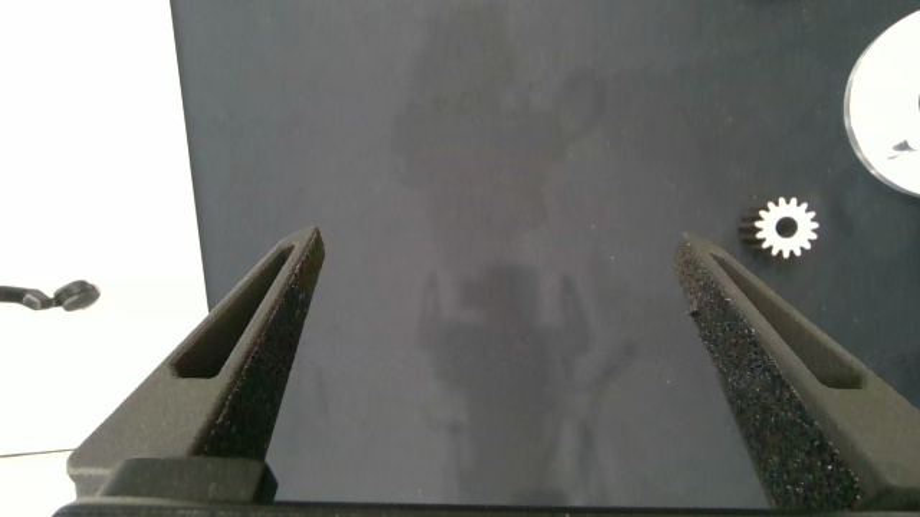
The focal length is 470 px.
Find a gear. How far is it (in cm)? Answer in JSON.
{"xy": [778, 230], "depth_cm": 33.4}
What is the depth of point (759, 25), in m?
0.349
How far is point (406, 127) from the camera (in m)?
0.373
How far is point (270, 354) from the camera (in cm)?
9.0
